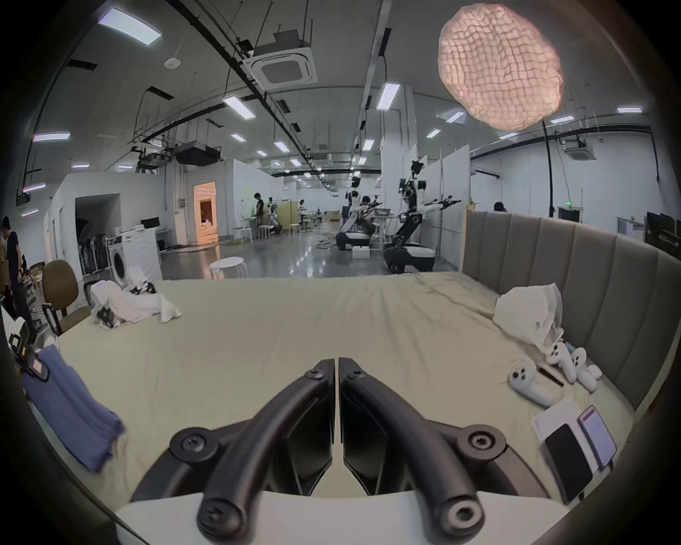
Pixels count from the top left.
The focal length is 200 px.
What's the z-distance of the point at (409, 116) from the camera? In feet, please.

roughly 15.2 ft

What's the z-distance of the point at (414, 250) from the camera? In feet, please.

roughly 8.1 ft

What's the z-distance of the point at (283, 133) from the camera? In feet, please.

roughly 19.5 ft

